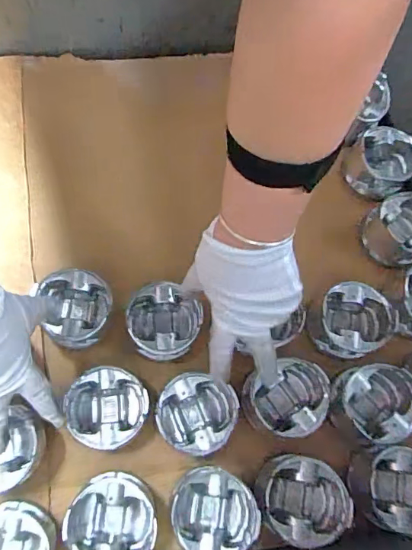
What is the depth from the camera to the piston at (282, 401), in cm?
52.1
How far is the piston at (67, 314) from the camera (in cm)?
53.7
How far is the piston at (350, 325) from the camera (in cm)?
53.9
